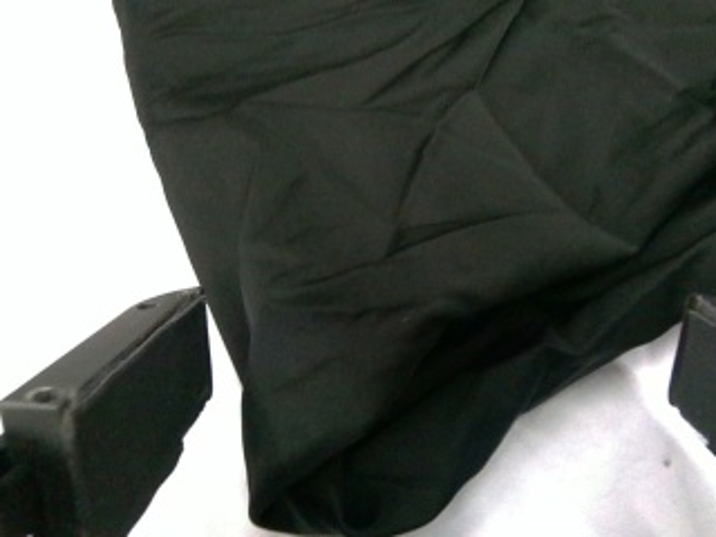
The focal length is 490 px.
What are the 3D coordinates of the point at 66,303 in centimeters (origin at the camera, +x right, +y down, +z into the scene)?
(-7.8, 0.9, 13.4)

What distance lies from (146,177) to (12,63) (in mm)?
91

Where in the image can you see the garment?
(388, 336)

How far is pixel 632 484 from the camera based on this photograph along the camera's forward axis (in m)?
0.097

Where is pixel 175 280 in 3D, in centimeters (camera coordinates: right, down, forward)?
(-4.3, 0.3, 11.8)

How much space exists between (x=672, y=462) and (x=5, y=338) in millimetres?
163

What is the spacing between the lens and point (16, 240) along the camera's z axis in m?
0.147

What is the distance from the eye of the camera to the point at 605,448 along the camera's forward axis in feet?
0.329

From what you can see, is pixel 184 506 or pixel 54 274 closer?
pixel 184 506

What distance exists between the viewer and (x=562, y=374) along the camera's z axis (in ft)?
0.283

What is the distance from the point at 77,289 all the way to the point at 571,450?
131mm

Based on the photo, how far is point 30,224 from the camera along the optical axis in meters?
0.149

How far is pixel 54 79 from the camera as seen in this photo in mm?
176

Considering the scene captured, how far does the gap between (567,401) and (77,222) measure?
0.140 m

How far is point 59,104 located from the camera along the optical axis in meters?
0.170

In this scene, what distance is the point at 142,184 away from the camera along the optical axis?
140mm

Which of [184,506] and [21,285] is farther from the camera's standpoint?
[21,285]
